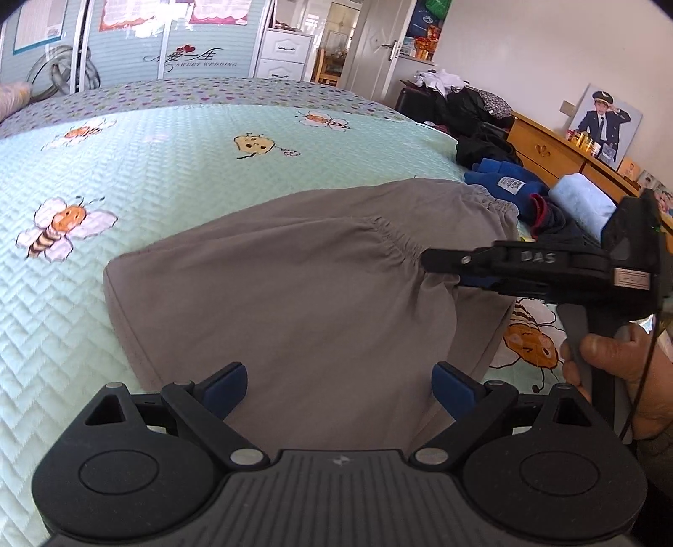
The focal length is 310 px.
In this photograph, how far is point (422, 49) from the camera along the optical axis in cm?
211.3

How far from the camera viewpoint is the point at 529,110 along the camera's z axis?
1.57m

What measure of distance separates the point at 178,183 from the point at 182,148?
0.14 meters

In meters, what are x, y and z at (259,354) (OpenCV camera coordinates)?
(-0.049, 0.038, 0.180)

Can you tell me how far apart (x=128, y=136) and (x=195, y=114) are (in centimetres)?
19.3

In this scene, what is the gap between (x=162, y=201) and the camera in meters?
0.30

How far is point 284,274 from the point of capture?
0.773ft

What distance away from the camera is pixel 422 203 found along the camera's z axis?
39.0 centimetres

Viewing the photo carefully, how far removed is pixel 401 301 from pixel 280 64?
248.8 cm

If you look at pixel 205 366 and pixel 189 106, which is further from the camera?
pixel 189 106

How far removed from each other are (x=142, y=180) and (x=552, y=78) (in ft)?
7.52

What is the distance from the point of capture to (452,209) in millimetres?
404

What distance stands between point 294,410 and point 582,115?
2.18m

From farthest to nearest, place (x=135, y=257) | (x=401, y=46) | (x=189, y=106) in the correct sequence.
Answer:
(x=401, y=46) → (x=189, y=106) → (x=135, y=257)

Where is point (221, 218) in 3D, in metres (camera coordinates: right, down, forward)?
(-0.114, -0.068, 0.279)

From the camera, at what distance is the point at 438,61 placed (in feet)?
6.70

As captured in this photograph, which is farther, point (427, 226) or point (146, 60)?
point (146, 60)

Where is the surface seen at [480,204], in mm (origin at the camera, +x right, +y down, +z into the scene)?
(213, -131, 436)

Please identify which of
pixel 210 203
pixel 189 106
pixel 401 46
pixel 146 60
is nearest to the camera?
pixel 210 203

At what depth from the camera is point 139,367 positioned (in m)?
0.15

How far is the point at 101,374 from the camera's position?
14.8cm

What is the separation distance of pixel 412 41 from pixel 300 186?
2783 millimetres

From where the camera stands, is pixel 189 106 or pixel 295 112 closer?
pixel 189 106
